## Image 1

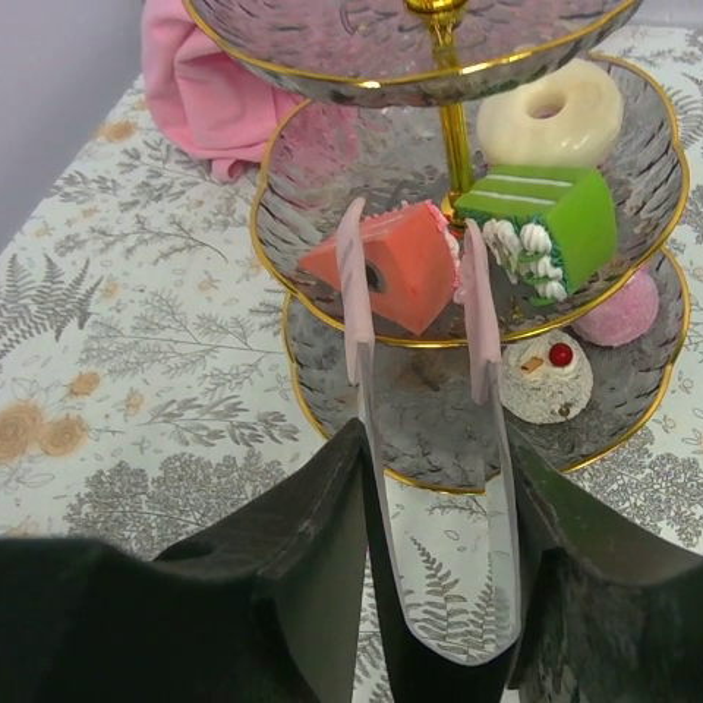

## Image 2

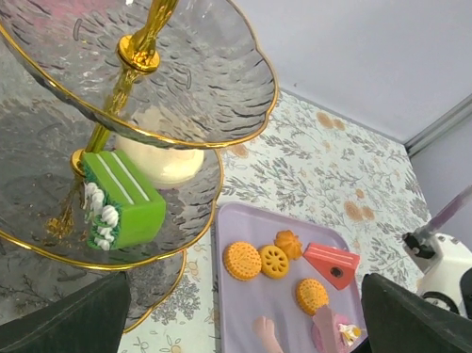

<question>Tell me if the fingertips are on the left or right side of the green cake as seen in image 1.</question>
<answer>left</answer>
